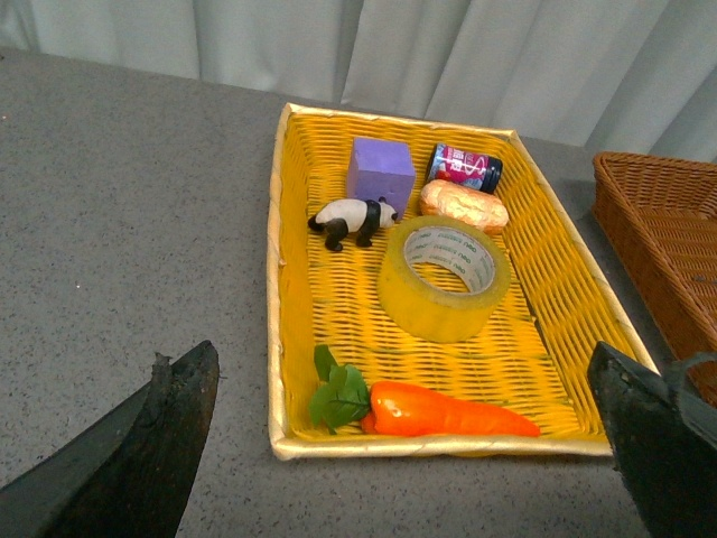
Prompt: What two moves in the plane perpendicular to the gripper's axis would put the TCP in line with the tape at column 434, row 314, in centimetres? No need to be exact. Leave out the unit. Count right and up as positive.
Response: 5, -14

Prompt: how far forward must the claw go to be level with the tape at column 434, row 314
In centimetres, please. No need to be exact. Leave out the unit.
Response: 22

